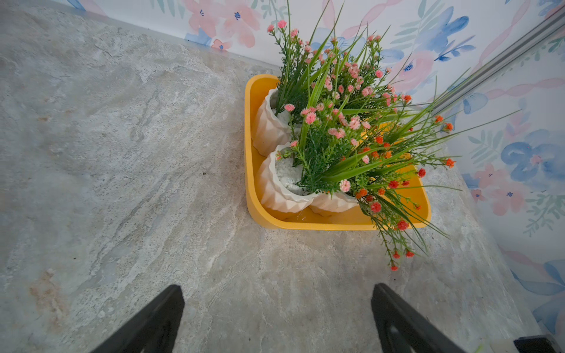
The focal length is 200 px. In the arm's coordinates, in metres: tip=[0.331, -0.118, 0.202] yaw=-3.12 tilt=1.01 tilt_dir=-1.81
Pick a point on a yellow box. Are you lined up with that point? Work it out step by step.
Yellow box: at (262, 214)
Spot straight below the gripper: (223, 291)
Gap right in the picture ≈ 0.026 m
Gap up in the picture ≈ 0.076 m
Picture right, in the arm's axes = (cos(yaw), sin(yaw)) = (cos(-3.12), sin(-3.12)) = (-1.000, -0.022)
Picture up, in the arm's axes = (-sin(yaw), cos(yaw)) = (0.022, -1.000)
Move = gap right × picture right + gap up × picture up = 0.026 × (-1.000, -0.022) + 0.076 × (0.022, -1.000) = (-0.024, -0.077) m
New position = tip + move = (0.331, -0.118) + (-0.024, -0.077) = (0.307, -0.195) m
Distance to move = √((-0.024)² + (-0.077)²) = 0.081 m
Lined up (within 0.02 m)? 0.081 ≥ 0.02, so no
